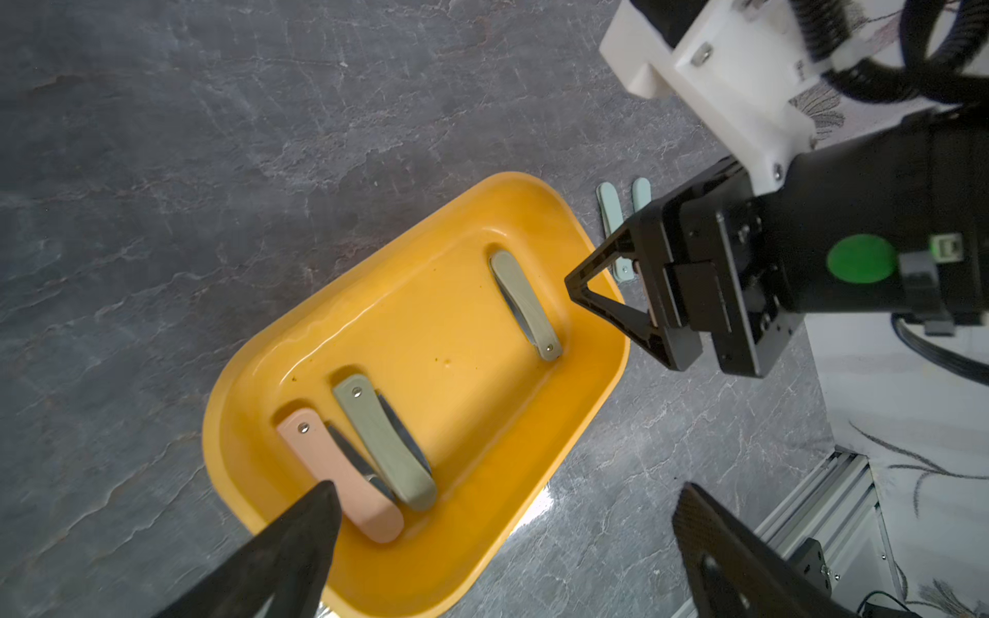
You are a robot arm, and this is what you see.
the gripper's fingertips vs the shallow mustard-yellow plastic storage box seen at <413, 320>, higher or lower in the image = Lower
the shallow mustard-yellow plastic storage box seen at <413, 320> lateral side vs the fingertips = Left
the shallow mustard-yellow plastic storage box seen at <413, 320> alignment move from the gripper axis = Left: 6 centimetres, then down: 4 centimetres
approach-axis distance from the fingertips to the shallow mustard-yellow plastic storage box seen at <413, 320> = 16 centimetres
